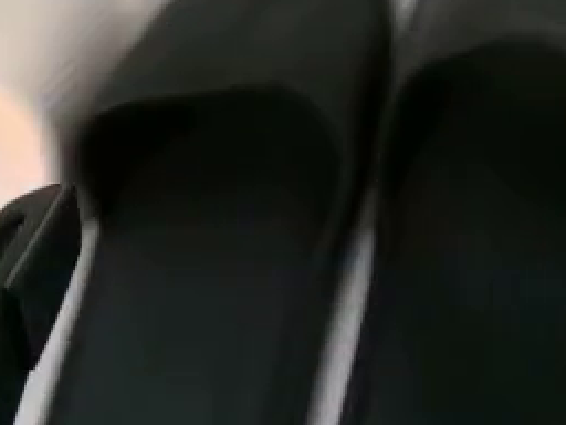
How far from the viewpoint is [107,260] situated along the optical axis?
286 mm

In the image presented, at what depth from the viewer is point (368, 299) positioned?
0.851 feet

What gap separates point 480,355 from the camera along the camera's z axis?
23.8 centimetres

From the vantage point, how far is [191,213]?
28.7cm

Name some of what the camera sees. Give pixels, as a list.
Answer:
- black slippers (485, 311)

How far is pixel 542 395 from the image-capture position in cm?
23.0

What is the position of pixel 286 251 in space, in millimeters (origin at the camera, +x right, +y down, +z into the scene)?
(2, 15, 274)

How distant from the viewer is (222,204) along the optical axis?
284mm

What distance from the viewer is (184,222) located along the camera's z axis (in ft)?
0.941

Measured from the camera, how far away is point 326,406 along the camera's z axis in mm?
247
